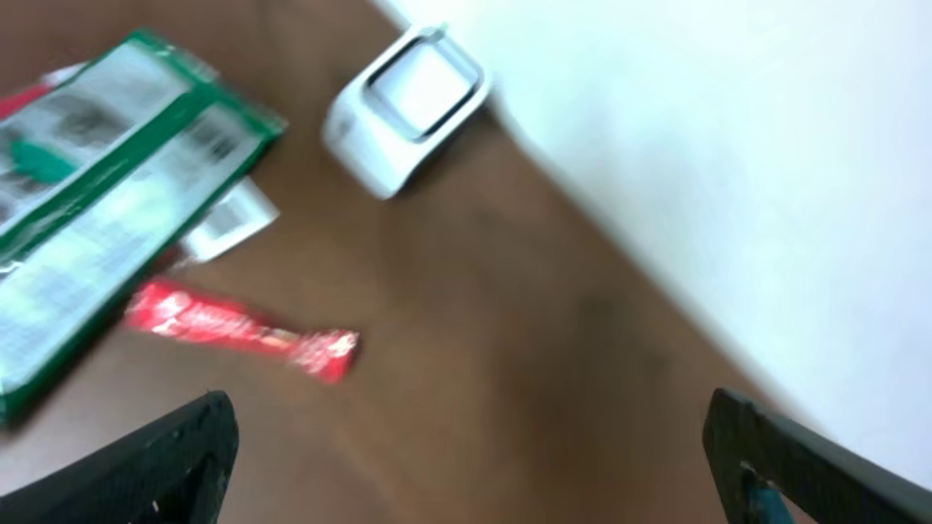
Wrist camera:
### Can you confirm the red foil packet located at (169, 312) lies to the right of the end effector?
No

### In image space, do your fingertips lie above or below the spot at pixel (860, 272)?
Below

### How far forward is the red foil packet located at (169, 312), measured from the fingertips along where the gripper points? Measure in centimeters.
21.9 cm

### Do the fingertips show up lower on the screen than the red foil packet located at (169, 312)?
Yes

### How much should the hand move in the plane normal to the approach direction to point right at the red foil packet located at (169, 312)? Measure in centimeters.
21.2 cm to the left, then 10.4 cm down

